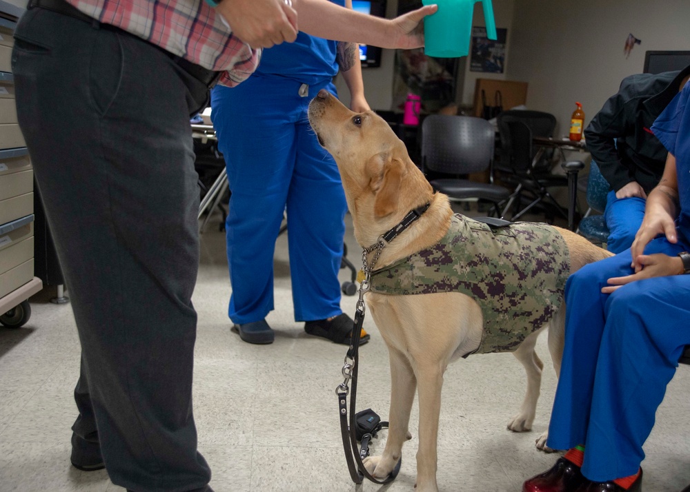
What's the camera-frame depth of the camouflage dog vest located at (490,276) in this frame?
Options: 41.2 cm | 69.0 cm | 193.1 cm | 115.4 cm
193.1 cm
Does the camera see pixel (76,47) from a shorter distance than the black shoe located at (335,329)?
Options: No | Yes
Yes
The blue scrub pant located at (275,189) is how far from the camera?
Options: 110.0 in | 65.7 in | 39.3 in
110.0 in
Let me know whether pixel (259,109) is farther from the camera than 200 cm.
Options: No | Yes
Yes
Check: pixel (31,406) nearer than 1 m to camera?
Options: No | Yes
No
